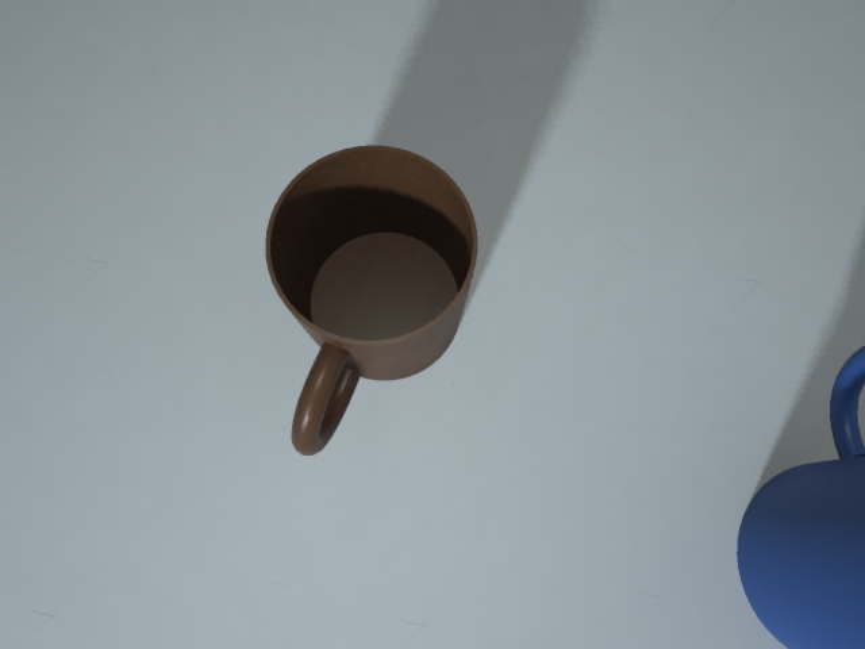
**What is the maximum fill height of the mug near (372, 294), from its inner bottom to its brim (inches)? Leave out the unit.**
3.0

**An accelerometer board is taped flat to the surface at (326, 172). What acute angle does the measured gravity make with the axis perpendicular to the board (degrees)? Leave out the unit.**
90

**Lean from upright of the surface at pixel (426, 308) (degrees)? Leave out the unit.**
90

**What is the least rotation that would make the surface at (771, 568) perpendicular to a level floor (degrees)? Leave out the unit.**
2

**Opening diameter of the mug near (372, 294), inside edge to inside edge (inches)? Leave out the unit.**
2.7

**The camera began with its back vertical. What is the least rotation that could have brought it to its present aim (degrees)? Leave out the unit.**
77

